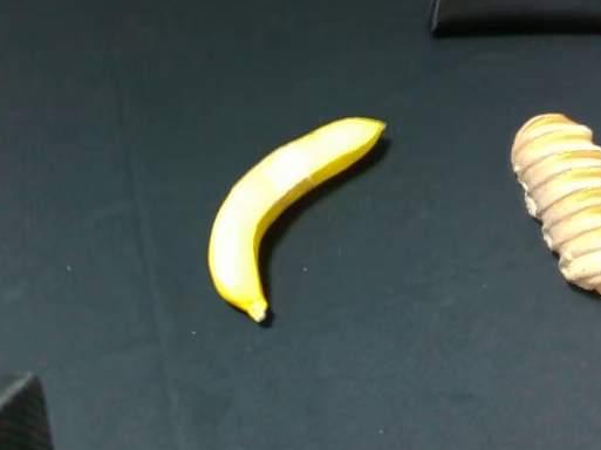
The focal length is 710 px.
Check the photo: how much farther is pixel (x=380, y=6) than the banana located at (x=280, y=203)? Roughly is fine. -> 143 mm.
Tell me the distance between the camera and pixel (x=156, y=425). Roughly is fine. -> 440 mm.
How far is pixel (x=441, y=96) from where the picture was taken? Roughly is fine. -> 580 mm.
Camera-to-pixel (x=161, y=121) range? Roughly is fine. -> 559 mm.
distance from camera to pixel (x=168, y=347)? Roughly is fine. -> 466 mm.
Can you tell how far pixel (x=321, y=313) is from the camera? Roughly is fine. -> 482 mm.
